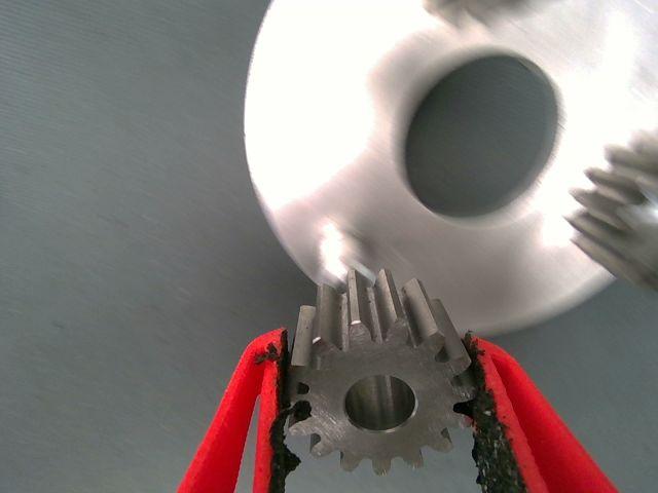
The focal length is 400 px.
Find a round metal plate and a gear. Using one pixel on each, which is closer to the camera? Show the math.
Round metal plate: pixel (341, 74), depth ≈ 11.4 cm
Gear: pixel (380, 359), depth ≈ 7.9 cm
Compare the depths: 7.9 < 11.4
Closer to the camera: gear
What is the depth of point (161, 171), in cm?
12.9
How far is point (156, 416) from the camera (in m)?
0.17
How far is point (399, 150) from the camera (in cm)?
12.5
